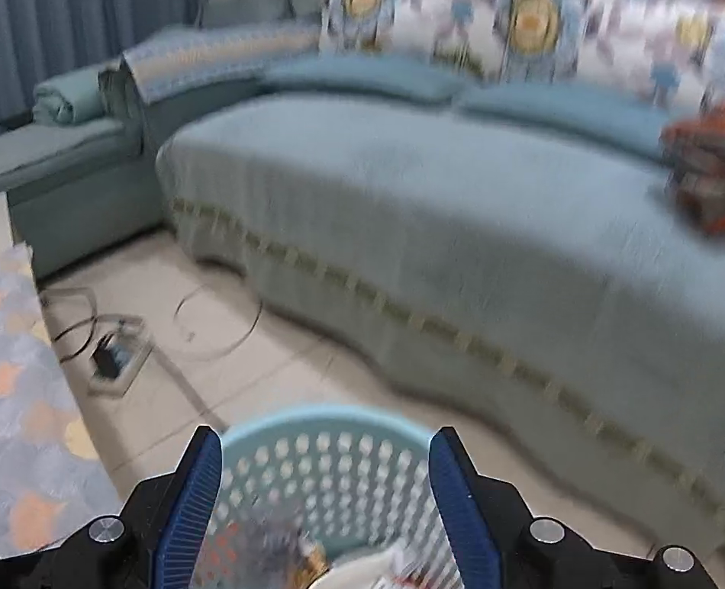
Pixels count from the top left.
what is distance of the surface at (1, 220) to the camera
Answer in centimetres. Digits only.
79.1
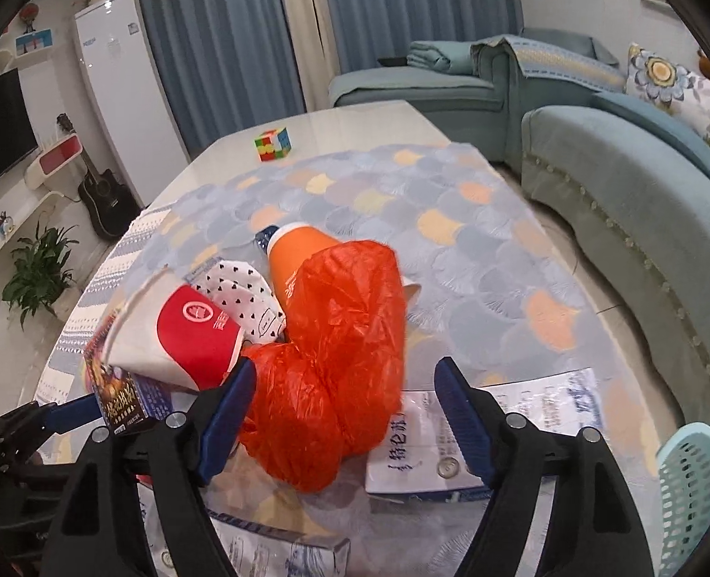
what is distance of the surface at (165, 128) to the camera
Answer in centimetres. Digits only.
139.1
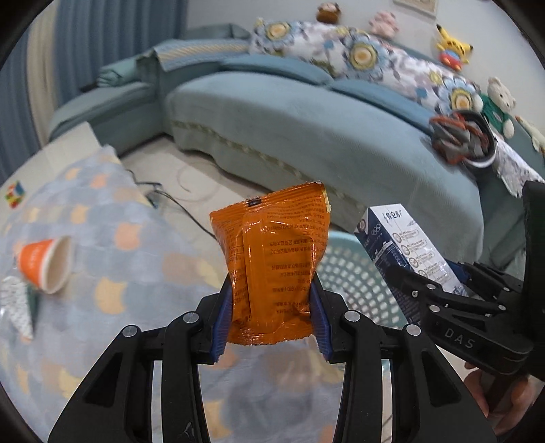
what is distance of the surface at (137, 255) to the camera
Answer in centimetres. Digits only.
22.9
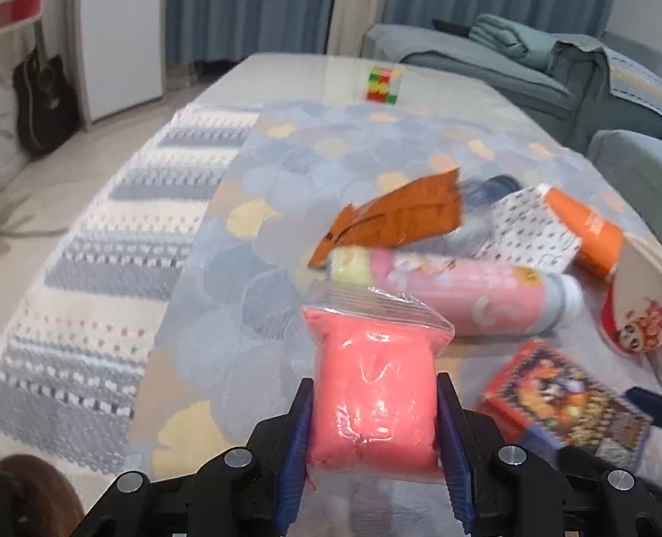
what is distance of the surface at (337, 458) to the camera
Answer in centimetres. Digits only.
9.2
